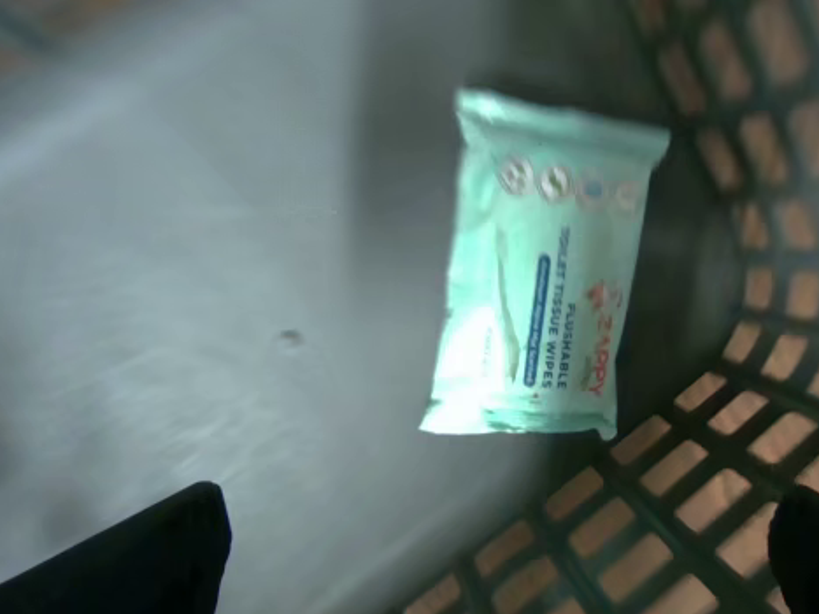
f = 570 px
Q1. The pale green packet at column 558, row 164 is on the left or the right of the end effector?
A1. right

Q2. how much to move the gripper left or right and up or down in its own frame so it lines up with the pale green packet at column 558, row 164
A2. right 2.3 centimetres, up 3.0 centimetres

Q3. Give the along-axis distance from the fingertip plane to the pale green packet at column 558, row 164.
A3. about 14.1 centimetres

